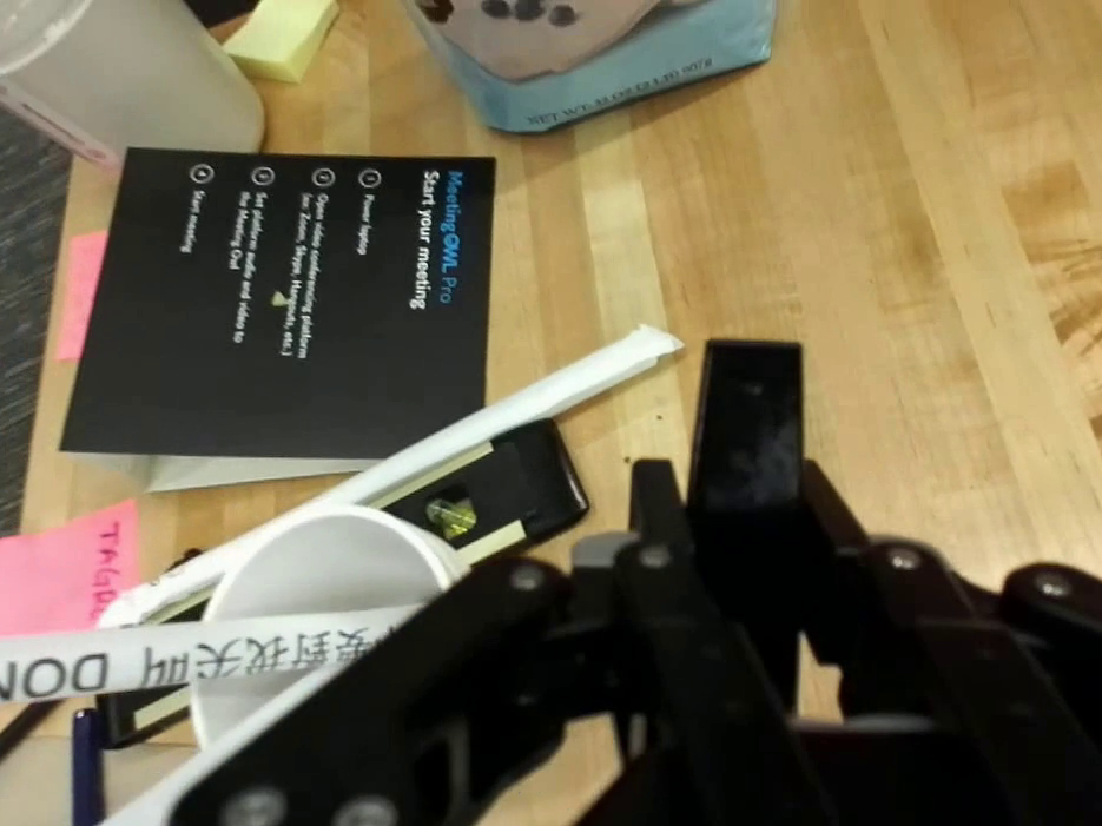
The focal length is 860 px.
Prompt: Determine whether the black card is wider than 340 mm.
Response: nope

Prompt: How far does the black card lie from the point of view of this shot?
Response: 377 mm

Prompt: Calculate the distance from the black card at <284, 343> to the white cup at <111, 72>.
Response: 144 mm

